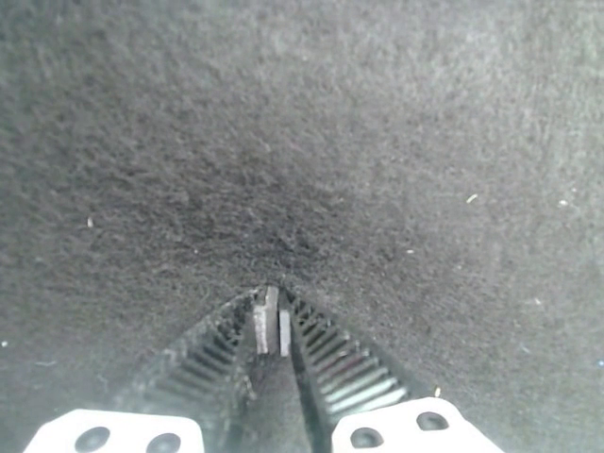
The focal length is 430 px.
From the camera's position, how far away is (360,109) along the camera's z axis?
0.320 feet

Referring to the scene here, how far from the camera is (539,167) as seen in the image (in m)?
0.102

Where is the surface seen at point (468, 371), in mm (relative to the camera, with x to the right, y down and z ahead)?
(46, 41, 117)

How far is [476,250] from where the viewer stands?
107 millimetres

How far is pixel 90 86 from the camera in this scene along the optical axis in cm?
10.0

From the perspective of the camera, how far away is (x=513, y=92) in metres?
0.097

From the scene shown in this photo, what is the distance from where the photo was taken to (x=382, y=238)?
106mm

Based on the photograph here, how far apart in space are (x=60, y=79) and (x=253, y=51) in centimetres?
4.5

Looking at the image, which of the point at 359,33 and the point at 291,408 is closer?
the point at 359,33

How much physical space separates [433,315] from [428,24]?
0.070m

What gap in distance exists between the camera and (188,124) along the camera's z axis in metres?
0.100

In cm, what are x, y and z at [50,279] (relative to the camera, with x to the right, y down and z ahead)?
(-6.5, 1.6, 11.4)

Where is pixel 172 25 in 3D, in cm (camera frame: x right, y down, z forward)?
(-2.7, -4.2, 9.2)

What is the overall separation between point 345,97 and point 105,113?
5.6 cm

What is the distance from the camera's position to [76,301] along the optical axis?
116 mm

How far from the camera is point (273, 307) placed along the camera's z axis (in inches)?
4.58

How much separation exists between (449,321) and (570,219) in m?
0.039

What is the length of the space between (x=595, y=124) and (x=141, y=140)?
106 millimetres

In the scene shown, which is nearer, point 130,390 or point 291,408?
point 130,390

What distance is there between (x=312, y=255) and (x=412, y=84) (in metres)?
0.046
